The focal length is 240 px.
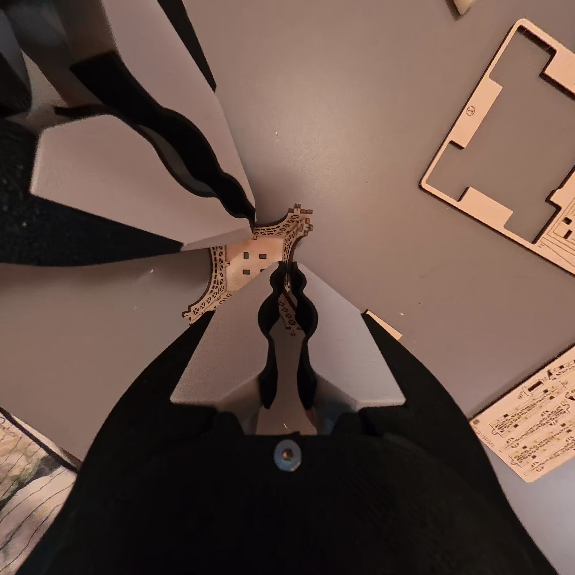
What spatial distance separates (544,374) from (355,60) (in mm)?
249

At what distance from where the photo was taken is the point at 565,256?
15.6cm

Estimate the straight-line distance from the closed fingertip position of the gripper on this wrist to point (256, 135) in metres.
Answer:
0.077

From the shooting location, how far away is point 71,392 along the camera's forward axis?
0.609ft

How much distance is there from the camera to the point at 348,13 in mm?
125

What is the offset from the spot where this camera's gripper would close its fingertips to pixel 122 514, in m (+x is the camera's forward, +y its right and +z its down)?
(-0.111, -0.029, 0.054)

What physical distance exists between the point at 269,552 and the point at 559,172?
22.8 centimetres

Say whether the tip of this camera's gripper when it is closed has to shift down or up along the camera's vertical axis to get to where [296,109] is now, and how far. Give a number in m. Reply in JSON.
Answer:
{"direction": "up", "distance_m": 0.086}

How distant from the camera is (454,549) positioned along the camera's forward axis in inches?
1.52

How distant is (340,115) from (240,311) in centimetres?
12.6

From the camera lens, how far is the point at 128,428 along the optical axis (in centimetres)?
5.8

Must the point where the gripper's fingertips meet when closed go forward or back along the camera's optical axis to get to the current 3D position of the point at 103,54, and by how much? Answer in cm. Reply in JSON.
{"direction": "back", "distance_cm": 9.5}

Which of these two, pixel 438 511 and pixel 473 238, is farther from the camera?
pixel 473 238

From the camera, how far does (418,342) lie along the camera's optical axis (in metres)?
0.176

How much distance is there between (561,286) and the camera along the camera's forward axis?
0.539 ft

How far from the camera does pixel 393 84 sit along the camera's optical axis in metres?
0.134

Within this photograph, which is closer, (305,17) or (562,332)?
(305,17)

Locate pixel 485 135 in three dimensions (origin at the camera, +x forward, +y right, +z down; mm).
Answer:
(140, 115, -88)

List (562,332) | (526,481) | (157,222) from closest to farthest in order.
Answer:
(157,222) → (562,332) → (526,481)

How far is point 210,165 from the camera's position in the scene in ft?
0.313

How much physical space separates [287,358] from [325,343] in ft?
0.343

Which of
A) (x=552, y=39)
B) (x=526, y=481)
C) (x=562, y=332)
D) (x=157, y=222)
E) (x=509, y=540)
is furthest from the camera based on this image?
(x=526, y=481)

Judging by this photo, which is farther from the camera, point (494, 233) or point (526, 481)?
point (526, 481)

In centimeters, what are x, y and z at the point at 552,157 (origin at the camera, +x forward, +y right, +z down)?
(14.3, 15.7, -7.7)

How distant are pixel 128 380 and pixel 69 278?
83 millimetres

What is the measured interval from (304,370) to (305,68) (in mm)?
156

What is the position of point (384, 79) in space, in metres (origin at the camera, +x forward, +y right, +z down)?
(0.133, 0.054, -0.115)
